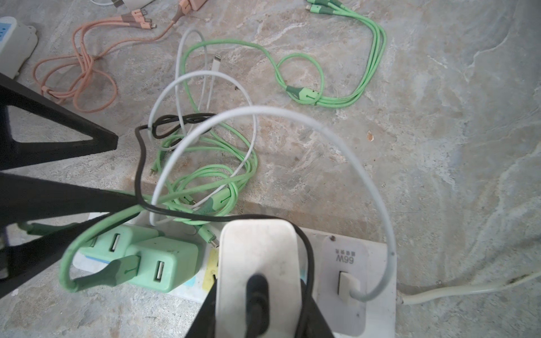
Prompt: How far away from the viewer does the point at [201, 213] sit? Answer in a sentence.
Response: From the viewpoint of this photo, the point at [201, 213] is 17.4 cm away.

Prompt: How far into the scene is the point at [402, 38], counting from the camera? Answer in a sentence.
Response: The scene depth at the point at [402, 38] is 24.6 cm.

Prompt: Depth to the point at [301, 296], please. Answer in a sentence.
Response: The point at [301, 296] appears at a camera distance of 7.7 cm.

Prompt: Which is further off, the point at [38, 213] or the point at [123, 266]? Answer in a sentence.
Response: Comparing the point at [123, 266] and the point at [38, 213], the more distant object is the point at [123, 266].

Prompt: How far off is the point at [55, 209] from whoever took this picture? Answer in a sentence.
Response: The z-distance from the camera to the point at [55, 209] is 9.2 cm.

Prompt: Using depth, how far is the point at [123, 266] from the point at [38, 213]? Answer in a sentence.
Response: Between the point at [123, 266] and the point at [38, 213], the distance is 5.0 cm.

